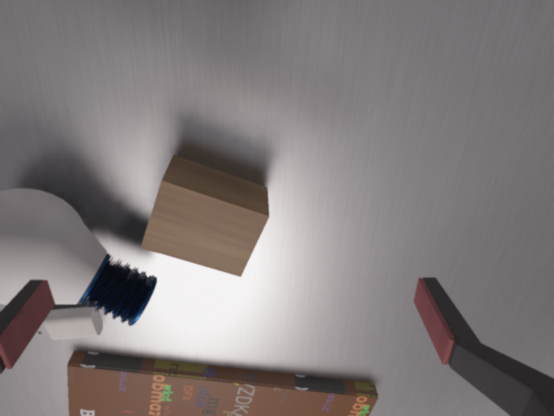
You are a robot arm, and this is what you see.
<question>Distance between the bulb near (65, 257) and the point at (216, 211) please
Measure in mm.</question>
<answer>63 millimeters</answer>
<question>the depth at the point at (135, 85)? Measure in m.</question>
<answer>0.166 meters</answer>
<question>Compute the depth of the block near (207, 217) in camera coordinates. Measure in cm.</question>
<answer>16.7 centimeters</answer>
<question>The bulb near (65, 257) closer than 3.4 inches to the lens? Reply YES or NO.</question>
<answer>NO</answer>
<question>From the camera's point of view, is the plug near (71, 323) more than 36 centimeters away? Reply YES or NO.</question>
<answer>NO</answer>
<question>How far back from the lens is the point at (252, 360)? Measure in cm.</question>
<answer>25.0 centimeters</answer>
